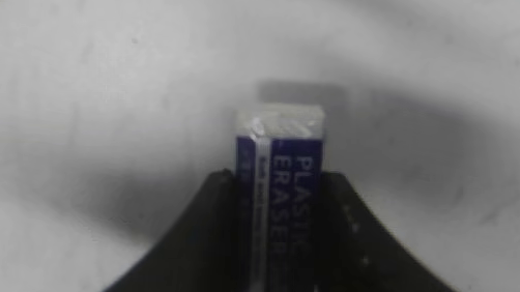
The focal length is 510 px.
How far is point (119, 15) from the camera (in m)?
0.133
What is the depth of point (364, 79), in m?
0.137
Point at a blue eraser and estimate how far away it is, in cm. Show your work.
Pixel: (279, 135)
Opposite edges: (239, 214), (312, 217)
Span in pixels = sqrt((312 - 239)^2 + (217 - 214)^2) = 73 px
Real span ≈ 1.6 cm
Depth = focal length * real span / span in pixels = 510 * 1.6 / 73 = 11.2 cm
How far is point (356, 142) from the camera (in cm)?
14.0
